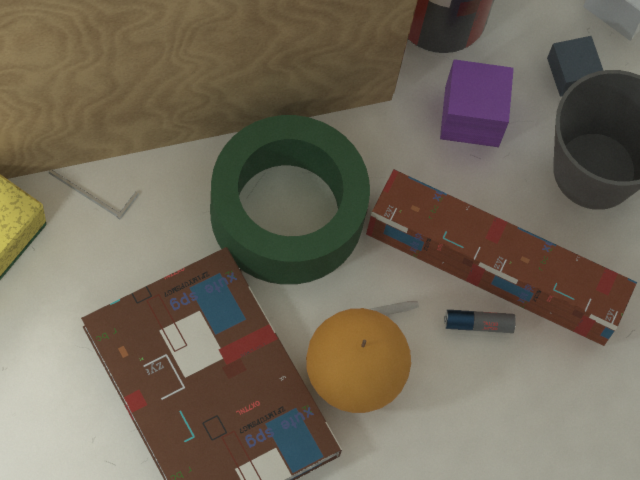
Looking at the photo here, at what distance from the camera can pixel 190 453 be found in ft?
4.086

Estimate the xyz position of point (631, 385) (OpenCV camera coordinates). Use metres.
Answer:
(0.226, 0.106, 1.308)

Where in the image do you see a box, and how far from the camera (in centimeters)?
(500, 257), 128.7 centimeters

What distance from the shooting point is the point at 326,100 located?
4.420 feet

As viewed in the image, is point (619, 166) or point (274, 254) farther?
point (619, 166)

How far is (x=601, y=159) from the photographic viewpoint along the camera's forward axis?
1368mm

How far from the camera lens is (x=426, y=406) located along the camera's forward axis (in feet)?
4.236

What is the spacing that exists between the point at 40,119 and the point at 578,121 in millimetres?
401

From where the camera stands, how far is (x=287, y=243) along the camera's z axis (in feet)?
4.191

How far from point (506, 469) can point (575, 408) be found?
6.9 centimetres

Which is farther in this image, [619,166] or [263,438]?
[619,166]

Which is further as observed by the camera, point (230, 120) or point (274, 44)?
point (230, 120)

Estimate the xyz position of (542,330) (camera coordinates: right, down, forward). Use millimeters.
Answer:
(163, 66, 1319)

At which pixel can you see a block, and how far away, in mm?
[573,61], 1373 mm

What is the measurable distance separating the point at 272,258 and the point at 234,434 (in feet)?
0.415

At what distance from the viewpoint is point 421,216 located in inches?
50.94

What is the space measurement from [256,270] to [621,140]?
300 millimetres

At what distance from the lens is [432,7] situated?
52.36 inches

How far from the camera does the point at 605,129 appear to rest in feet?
4.492
